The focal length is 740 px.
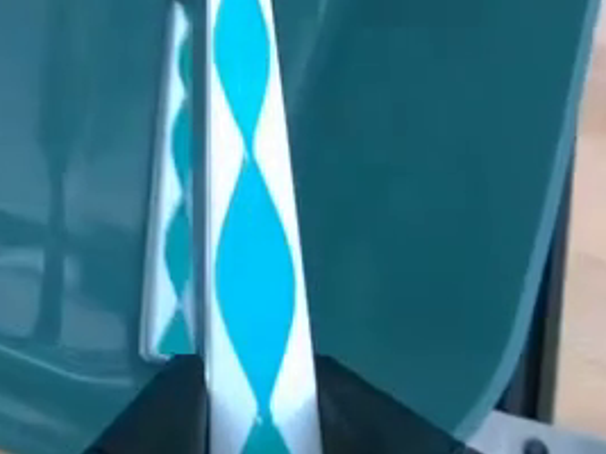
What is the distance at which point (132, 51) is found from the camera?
0.241 m

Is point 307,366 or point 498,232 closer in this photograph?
point 307,366

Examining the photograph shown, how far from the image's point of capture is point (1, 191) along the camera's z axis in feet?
0.690

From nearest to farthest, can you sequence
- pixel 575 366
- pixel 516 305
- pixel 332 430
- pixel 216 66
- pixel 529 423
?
pixel 332 430, pixel 216 66, pixel 516 305, pixel 529 423, pixel 575 366

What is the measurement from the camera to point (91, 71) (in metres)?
0.233

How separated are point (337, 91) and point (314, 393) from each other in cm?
16.7

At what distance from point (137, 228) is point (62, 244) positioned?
0.079 ft

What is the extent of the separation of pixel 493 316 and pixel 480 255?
16 mm

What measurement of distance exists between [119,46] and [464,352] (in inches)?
6.00

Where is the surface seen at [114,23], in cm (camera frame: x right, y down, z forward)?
(-6.3, -6.8, 24.1)

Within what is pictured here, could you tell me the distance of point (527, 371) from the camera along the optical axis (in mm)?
270

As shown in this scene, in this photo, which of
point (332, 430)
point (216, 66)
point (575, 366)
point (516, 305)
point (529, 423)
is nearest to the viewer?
point (332, 430)

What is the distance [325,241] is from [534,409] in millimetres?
109

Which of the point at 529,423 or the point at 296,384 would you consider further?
the point at 529,423

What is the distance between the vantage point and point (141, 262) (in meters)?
0.223

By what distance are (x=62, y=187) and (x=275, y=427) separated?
15.3 cm

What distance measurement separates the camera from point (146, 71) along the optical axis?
0.790ft

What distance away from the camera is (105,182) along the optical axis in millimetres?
225

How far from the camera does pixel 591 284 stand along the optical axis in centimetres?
29.5

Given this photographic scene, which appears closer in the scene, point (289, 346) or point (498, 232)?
point (289, 346)

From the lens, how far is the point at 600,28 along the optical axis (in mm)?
333

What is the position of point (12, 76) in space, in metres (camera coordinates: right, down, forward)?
(-0.092, -0.048, 0.221)

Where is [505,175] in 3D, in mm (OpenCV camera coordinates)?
(43, -11, 172)
